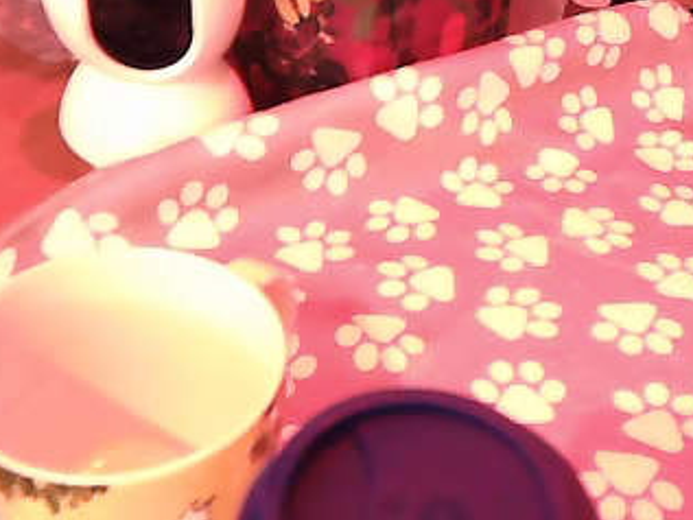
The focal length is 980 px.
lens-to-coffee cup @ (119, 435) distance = 305 mm
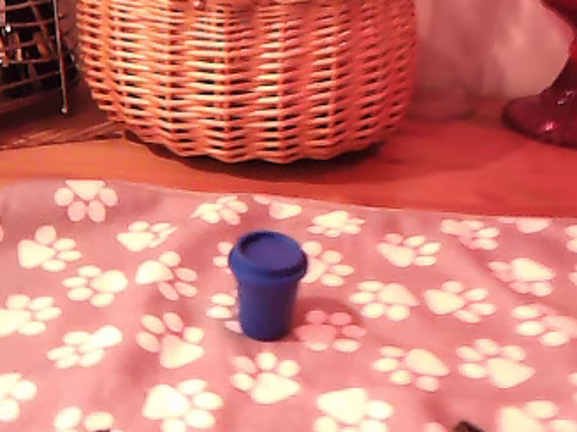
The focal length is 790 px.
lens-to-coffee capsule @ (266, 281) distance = 338 mm
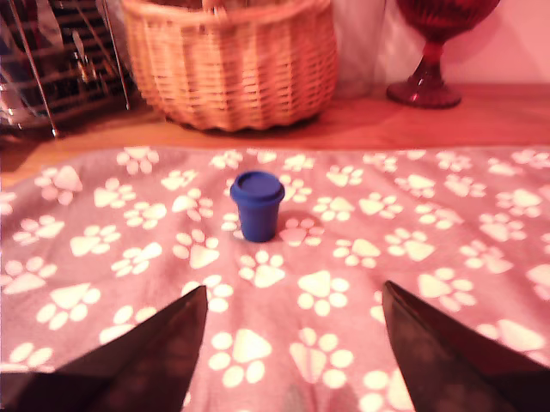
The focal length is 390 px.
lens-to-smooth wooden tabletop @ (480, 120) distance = 445 mm
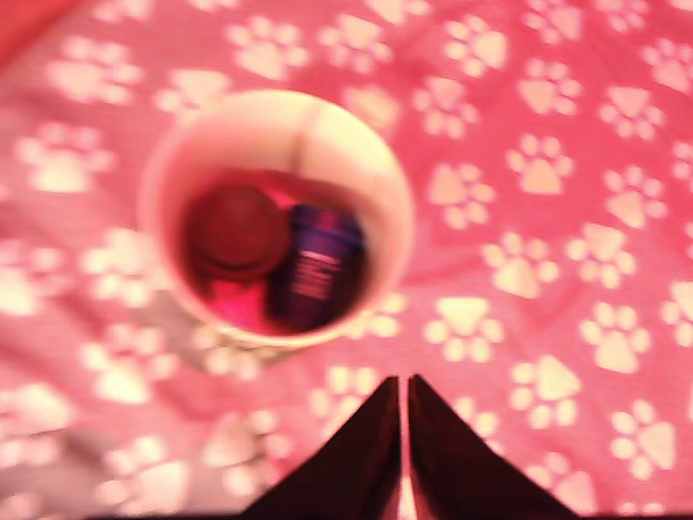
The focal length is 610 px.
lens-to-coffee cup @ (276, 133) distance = 212 mm
